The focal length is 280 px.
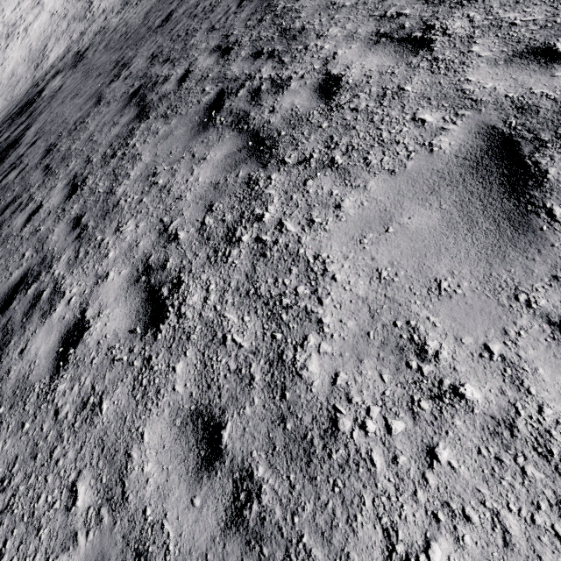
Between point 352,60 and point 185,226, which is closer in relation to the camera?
point 185,226

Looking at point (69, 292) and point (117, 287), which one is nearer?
point (117, 287)

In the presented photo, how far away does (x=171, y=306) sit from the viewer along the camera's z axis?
2.60m

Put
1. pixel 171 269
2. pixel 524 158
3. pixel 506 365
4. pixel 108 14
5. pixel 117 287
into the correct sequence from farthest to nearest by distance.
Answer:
pixel 108 14 > pixel 117 287 > pixel 171 269 > pixel 524 158 > pixel 506 365

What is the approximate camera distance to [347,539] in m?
1.36

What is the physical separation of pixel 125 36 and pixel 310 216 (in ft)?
58.8

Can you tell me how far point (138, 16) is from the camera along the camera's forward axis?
15781 mm

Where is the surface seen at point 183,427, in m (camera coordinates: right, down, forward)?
(-0.67, 1.02, 1.95)

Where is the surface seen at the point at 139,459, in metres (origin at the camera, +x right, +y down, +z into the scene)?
(-0.98, 1.25, 1.95)

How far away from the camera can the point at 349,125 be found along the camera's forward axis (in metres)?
2.93

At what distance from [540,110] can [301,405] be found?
2.84m

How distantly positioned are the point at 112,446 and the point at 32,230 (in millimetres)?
4650

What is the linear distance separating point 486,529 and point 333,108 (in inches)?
144

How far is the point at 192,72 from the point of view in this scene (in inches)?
234

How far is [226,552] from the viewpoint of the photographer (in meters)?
1.50

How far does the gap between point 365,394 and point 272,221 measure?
169 cm

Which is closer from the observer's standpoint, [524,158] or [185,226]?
[524,158]

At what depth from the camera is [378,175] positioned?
2.44m

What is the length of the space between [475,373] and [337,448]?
2.79 ft

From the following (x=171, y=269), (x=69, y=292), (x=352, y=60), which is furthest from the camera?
(x=352, y=60)

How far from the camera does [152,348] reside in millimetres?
2420

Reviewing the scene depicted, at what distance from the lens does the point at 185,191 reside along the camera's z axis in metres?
3.53

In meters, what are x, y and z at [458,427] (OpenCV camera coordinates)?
(0.91, 0.75, 1.43)
